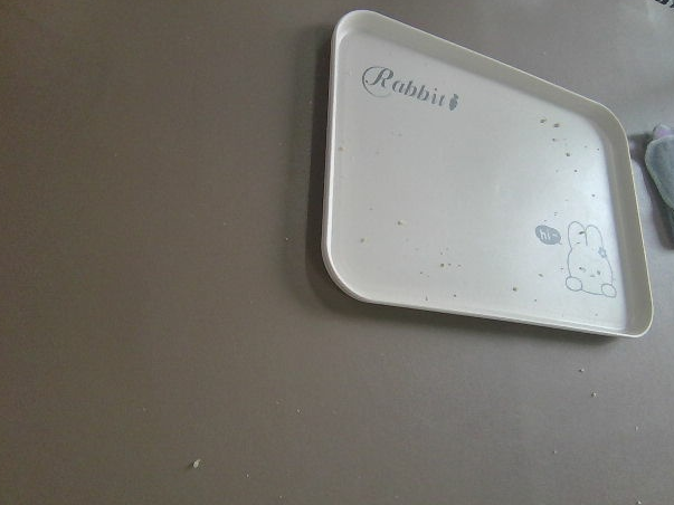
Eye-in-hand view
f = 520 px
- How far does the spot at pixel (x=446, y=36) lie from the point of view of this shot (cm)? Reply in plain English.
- Maybe 43.7 cm.
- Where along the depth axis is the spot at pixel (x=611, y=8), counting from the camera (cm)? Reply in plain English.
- It's 56.8 cm away.
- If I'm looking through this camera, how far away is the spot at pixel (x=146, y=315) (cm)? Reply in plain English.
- About 27.4 cm.
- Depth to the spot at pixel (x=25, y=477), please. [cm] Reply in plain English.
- Close to 23.3 cm.
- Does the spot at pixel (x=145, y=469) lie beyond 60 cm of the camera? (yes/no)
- No.
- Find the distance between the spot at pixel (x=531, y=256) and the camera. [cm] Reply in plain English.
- Roughly 40.8 cm from the viewpoint.
